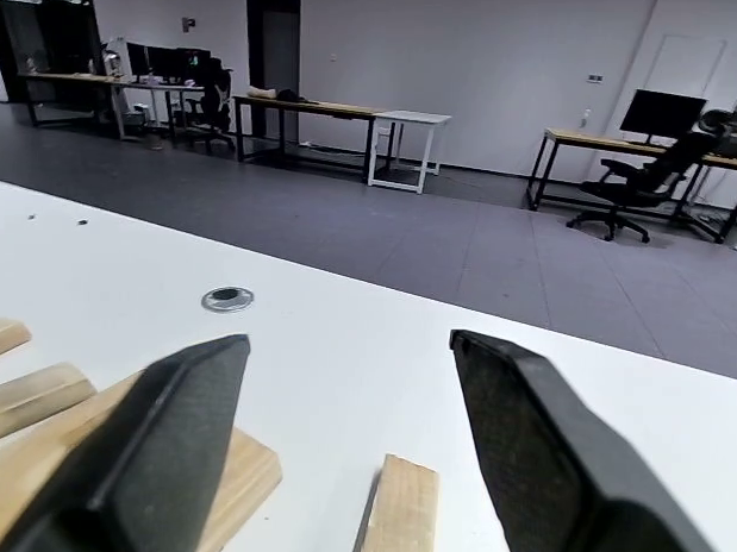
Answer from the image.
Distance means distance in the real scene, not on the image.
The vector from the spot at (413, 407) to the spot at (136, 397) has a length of 23.3 cm.
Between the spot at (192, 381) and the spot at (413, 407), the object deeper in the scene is the spot at (413, 407).
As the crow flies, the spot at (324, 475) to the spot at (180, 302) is 23.4 cm.
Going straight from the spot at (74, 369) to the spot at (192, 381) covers 27.2 cm.
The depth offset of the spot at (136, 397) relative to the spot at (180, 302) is -29.5 cm.
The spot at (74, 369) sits 26.2 cm from the camera.
